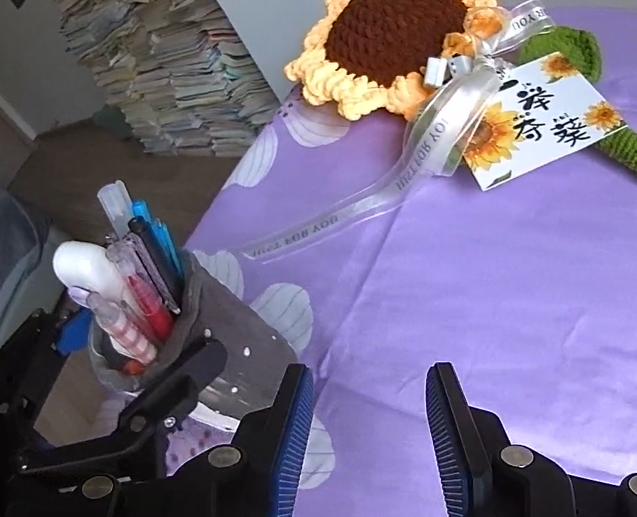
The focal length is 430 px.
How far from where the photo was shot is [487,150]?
0.251 meters

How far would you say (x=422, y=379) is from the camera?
0.721 feet

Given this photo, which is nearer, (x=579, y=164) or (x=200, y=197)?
(x=579, y=164)

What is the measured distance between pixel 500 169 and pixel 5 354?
11.90 inches

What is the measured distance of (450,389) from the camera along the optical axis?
0.100m

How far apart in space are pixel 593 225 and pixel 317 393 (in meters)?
0.192

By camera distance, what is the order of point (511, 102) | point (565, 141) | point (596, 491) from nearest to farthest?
point (596, 491)
point (565, 141)
point (511, 102)

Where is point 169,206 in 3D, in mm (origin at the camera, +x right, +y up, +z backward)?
(-508, 176, -1405)

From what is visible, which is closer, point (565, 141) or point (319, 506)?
point (319, 506)

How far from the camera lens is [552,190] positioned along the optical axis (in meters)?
0.244

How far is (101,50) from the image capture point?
1189 mm

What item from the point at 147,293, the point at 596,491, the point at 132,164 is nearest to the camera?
the point at 596,491

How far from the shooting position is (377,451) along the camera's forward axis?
0.209m

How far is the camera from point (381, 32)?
31.0 cm

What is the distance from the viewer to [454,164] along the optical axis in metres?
0.264

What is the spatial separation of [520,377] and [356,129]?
0.246m

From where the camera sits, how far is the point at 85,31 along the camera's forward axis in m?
1.118

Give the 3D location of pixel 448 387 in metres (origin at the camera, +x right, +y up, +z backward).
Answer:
(0.032, -0.032, -0.101)

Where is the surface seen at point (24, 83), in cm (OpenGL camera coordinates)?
(-213.5, 122.6, -236.8)

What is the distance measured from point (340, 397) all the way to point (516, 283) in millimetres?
118

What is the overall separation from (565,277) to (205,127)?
1313mm

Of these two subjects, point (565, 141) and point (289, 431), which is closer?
point (289, 431)

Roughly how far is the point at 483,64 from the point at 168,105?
4.191ft
